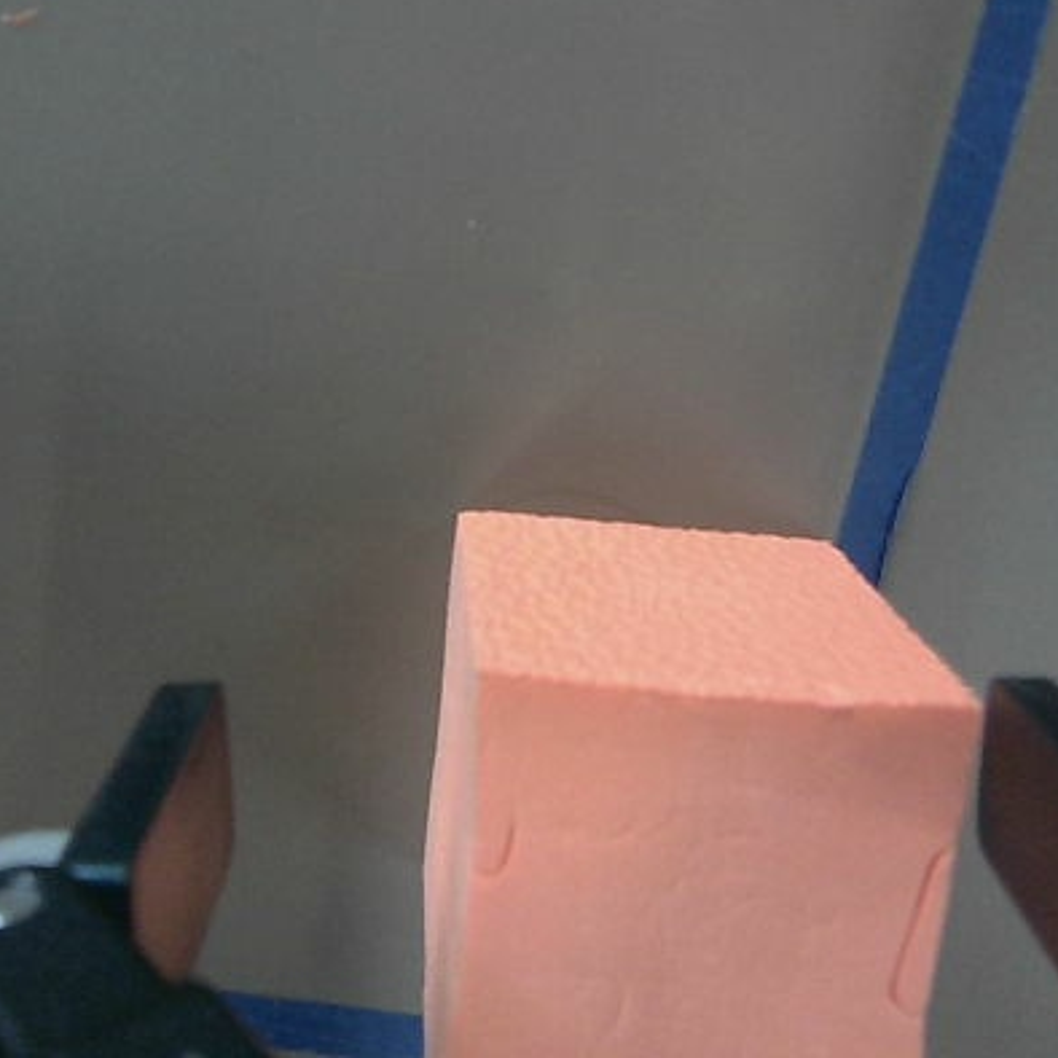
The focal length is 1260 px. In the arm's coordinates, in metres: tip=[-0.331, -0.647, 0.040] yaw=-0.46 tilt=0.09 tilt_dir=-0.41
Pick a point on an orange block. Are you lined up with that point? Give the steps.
Orange block: at (707, 750)
Where the gripper would land: (601, 713)
Error right in the image ≈ 0.010 m
Error up in the image ≈ 0.003 m
Image right, in the arm's axes = (cos(yaw), sin(yaw)) = (cos(-0.46), sin(-0.46)) = (0.896, -0.444)
Image up, in the arm's axes = (-sin(yaw), cos(yaw)) = (0.444, 0.896)
Move = error right × image right + error up × image up = 0.010 × (0.896, -0.444) + 0.003 × (0.444, 0.896) = (0.010, -0.002) m
Goal = tip + move = (-0.331, -0.647) + (0.010, -0.002) = (-0.321, -0.649) m
Length of the move = √(0.010² + (-0.002)²) = 0.010 m
Lined up (within 0.02 m)? 0.010 < 0.02, so yes
